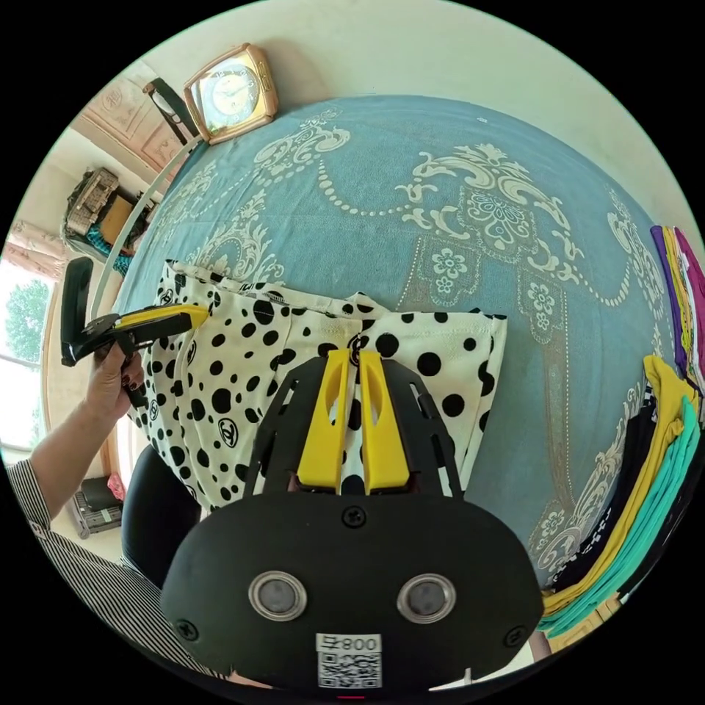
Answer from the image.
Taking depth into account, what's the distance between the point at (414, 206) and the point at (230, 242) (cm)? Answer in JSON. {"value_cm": 32.1}
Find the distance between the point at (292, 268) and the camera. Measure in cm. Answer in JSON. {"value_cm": 26.4}
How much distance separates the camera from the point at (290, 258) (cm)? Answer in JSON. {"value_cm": 26.8}
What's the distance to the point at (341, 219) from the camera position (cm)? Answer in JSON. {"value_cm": 25.9}
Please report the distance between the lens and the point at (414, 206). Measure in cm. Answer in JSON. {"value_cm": 23.7}
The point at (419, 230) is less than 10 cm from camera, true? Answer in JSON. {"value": false}
